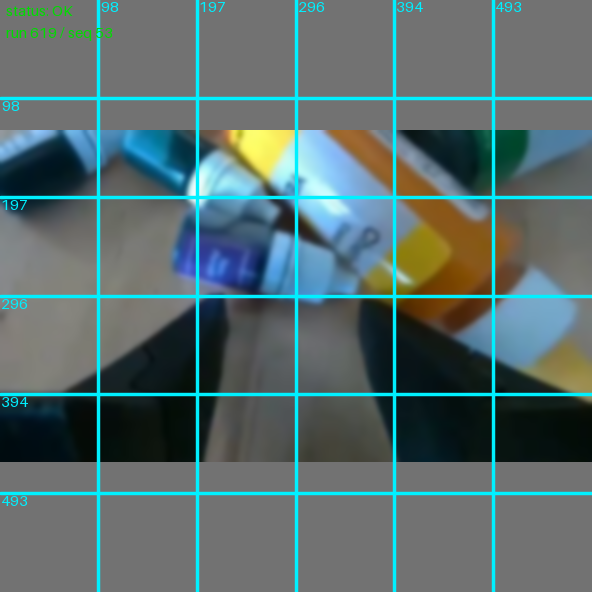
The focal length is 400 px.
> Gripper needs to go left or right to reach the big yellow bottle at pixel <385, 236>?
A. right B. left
A. right
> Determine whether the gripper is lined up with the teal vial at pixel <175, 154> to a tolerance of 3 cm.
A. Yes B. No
B. No
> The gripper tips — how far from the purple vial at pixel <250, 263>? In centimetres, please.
2 cm
